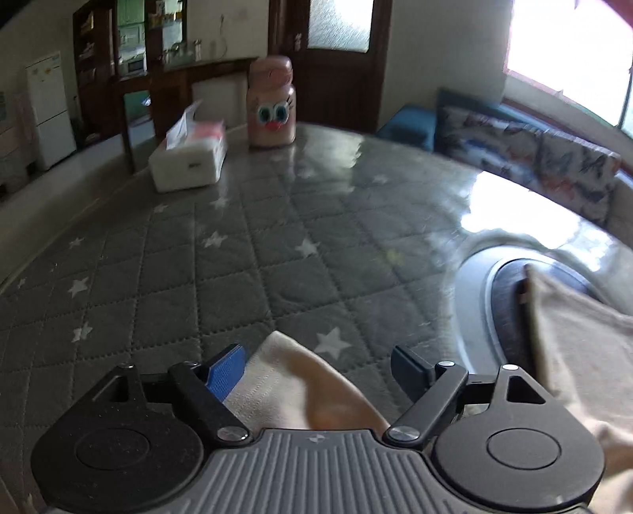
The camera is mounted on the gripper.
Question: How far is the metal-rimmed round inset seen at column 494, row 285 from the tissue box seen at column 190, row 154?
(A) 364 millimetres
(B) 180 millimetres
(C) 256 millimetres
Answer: (A) 364 millimetres

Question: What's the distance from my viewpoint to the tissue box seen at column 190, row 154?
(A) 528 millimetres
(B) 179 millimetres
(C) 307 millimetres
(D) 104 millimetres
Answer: (C) 307 millimetres

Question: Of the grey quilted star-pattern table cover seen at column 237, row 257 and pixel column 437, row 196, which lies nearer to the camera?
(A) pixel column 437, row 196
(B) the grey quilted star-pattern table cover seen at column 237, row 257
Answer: (B) the grey quilted star-pattern table cover seen at column 237, row 257

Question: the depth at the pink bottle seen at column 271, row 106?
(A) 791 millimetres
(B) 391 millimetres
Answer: (B) 391 millimetres

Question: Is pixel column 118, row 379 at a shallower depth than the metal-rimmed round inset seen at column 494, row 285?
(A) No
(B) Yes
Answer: (B) Yes

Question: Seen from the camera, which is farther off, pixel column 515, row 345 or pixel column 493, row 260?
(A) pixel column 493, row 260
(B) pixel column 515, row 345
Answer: (A) pixel column 493, row 260

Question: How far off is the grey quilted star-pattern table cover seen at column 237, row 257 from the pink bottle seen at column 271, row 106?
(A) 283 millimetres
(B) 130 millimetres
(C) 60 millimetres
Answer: (A) 283 millimetres

